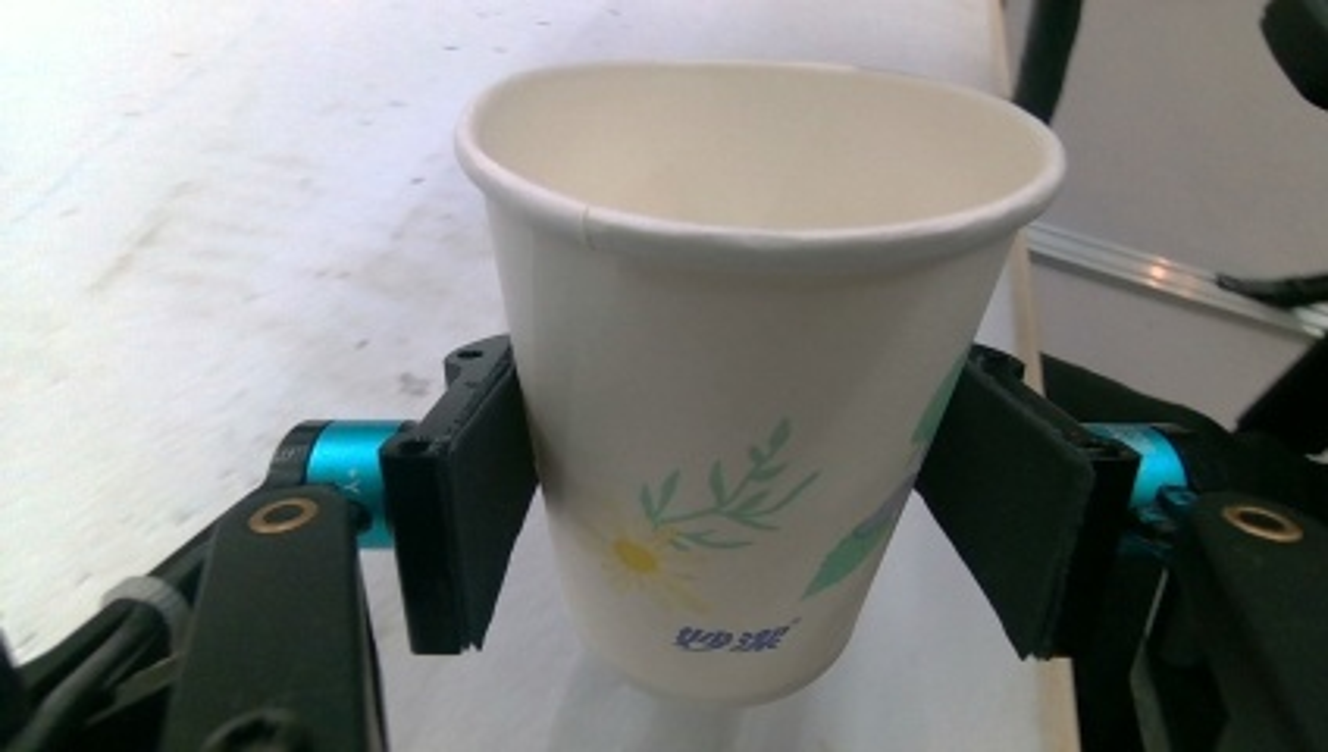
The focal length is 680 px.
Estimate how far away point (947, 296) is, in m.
0.063
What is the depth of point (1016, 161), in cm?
7.5
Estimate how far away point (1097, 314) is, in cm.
100.7
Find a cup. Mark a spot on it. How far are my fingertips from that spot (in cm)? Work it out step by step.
Where the fingertips would meet: pixel (722, 420), depth ≈ 11.4 cm
Cup: pixel (646, 186), depth ≈ 10.1 cm
Forward = object depth - fingertip depth = 10.1 - 11.4 = -1.3 cm
Right of the fingertips ≈ -1.2 cm
Down from the fingertips ≈ -3.6 cm
Straight-line distance = sqrt(forward^2 + right^2 + down^2) = sqrt((-1.3)^2 + (-1.2)^2 + (-3.6)^2) = 4.0 cm
